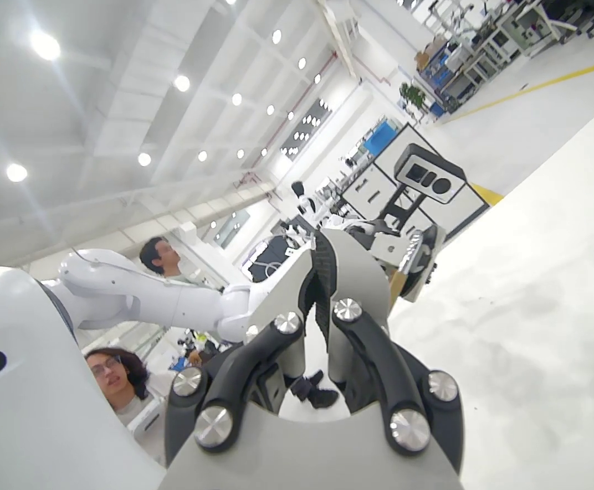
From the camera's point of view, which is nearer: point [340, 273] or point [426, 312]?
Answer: point [340, 273]
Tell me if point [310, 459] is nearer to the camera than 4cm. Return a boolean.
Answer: false
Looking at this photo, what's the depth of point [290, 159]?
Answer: 601cm
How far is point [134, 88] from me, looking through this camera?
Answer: 311cm
